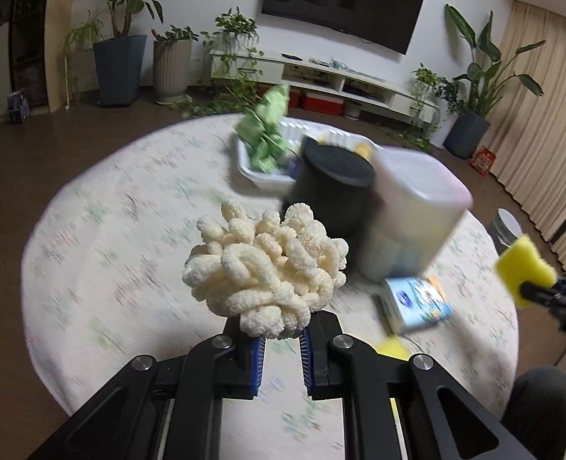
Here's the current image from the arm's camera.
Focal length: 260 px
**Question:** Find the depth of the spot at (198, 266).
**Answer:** 8.3 centimetres

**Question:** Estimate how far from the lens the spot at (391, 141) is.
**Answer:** 193.3 centimetres

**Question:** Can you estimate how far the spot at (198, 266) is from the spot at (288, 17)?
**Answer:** 219.0 centimetres

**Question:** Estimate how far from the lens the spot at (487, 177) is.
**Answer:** 219.4 centimetres

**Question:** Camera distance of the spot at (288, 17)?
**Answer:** 152.4 centimetres

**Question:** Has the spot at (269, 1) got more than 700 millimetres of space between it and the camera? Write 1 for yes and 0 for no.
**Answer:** 1

